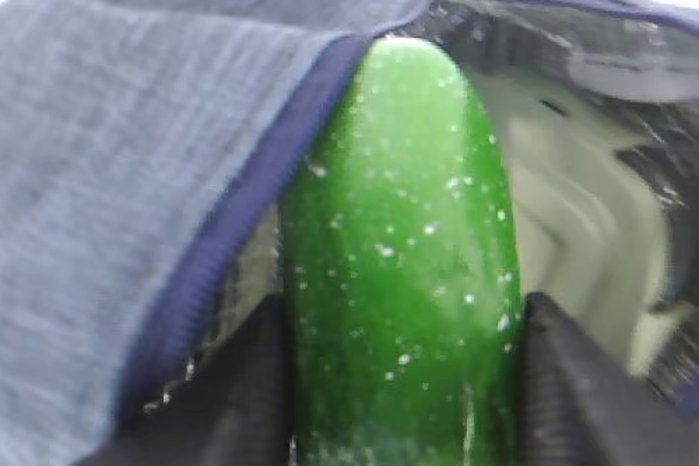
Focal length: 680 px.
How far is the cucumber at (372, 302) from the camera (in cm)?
10.3
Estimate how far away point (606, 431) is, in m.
0.077
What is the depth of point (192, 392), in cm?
8.5
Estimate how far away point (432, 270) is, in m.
0.097
